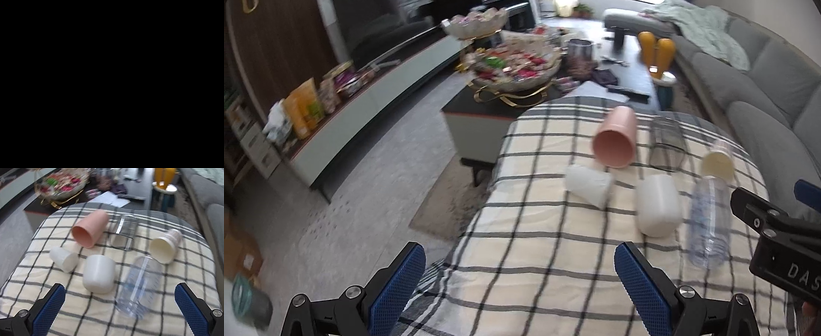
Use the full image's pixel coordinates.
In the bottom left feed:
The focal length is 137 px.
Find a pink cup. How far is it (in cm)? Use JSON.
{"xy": [90, 231], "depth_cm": 32.7}
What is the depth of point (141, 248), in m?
0.385
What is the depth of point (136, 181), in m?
0.925
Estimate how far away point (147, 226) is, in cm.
44.8
